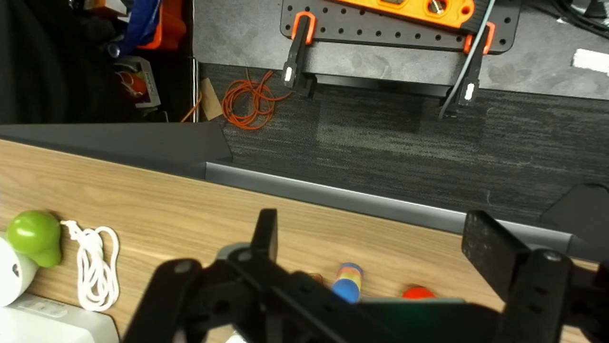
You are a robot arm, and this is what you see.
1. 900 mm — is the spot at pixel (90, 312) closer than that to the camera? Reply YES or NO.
YES
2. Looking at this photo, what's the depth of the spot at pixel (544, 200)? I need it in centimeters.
136.4 cm
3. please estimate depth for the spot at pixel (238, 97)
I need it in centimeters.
161.2 cm
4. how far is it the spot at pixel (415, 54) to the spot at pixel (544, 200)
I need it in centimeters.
121.8 cm
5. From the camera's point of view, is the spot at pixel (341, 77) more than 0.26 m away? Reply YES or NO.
YES
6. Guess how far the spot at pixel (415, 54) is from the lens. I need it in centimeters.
46.8 cm
